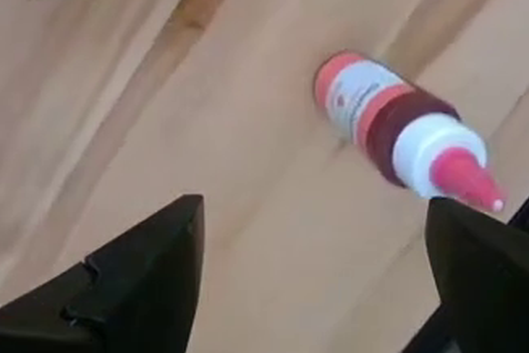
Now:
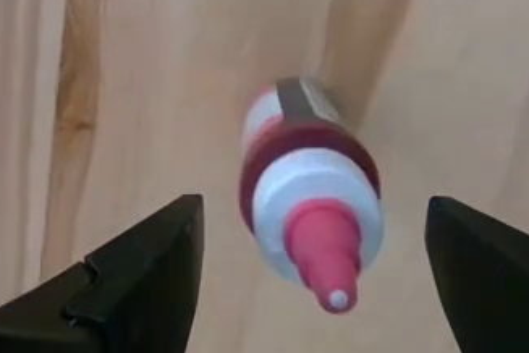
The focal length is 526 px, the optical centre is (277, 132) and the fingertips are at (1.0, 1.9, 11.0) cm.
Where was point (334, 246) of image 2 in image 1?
[483, 181]
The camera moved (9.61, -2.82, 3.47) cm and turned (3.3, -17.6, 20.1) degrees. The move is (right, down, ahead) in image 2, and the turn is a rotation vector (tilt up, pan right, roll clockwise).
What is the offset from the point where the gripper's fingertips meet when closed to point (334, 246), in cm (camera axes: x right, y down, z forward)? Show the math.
Match in image 1: (483, 181)
Lens distortion: small
With the camera's turn undone = (483, 181) rotated by (-3.3, 17.6, -20.1) degrees = (712, 103)
Disparity in x = 712 − 334 = 378 px
Pixels from centre = 712 − 277 = 435 px
Depth = (focal length × move right − pixels from centre × move ahead) / disparity = (526 × 9.61 − 435 × 3.47) / 378 = (5054.86 − 1509.45) / 378 = 3545.41 / 378 = 9.4 cm
Right of the camera = (x − centre x) × depth / focal length = (334 − 277) × 9.4 / 526 = 1.0 cm
Down from the camera = (y − centre y) × depth / focal length = (246 − 132) × 9.4 / 526 = 2.0 cm
Offset = (right, down, depth) − fingertips = (1.0, 2.0, 9.4) − (1.0, 1.9, 11.0) = (0.0, 0.1, -1.6) cm
Between the fingers? yes
